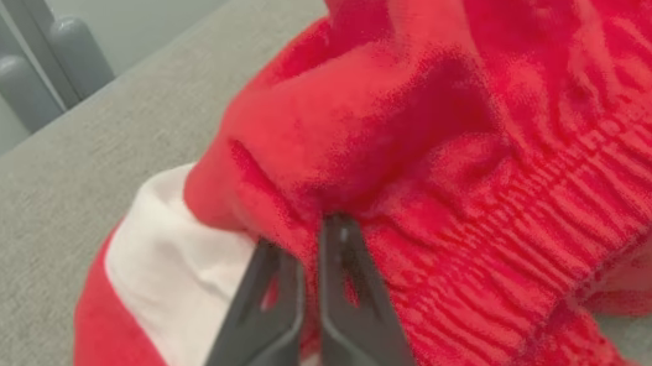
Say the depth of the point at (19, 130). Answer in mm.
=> roughly 625 millimetres
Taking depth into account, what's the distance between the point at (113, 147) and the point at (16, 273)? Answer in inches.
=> roughly 3.2 inches
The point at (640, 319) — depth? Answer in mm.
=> roughly 214 millimetres
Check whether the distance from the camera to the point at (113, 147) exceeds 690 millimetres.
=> no
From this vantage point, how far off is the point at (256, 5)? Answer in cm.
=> roughly 38.1 centimetres
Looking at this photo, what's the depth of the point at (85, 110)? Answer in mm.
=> roughly 336 millimetres
